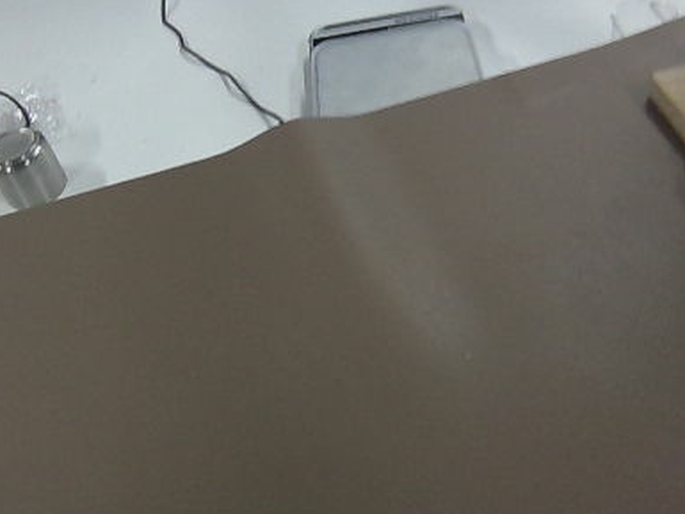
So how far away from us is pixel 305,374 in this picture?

~0.437 m

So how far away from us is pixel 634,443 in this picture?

~0.389 m

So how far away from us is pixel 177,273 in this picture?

~0.497 m

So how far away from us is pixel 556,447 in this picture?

~0.392 m

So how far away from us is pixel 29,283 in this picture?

~0.508 m

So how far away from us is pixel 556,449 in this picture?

~0.392 m

